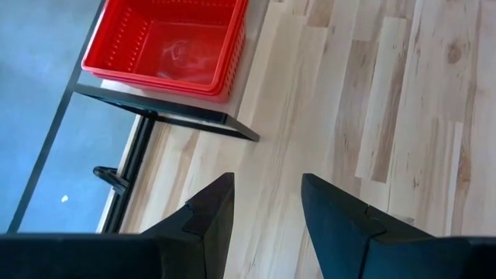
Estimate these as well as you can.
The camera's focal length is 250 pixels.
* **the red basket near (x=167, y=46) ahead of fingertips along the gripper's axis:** 24.6 cm
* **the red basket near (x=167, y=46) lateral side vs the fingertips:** left
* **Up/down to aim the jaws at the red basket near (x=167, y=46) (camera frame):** up
